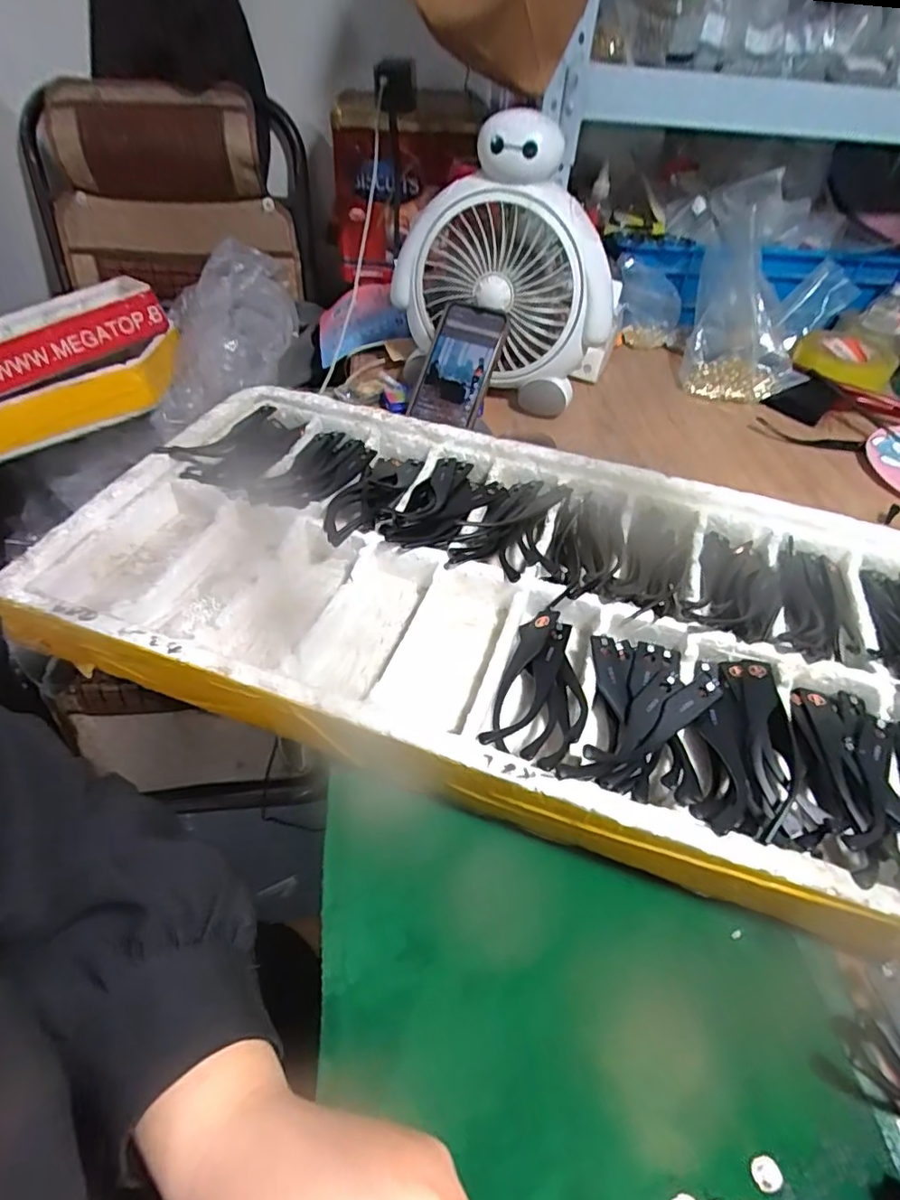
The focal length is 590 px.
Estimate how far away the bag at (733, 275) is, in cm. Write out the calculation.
Edges: (725, 187), (744, 403)
Actual size ≈ 30.8 cm
Size in the image = sqrt((744 - 725)^2 + (403 - 187)^2) = 217 px
Depth = focal length * actual size / size in the image = 590 * 30.8 / 217 = 83.7 cm
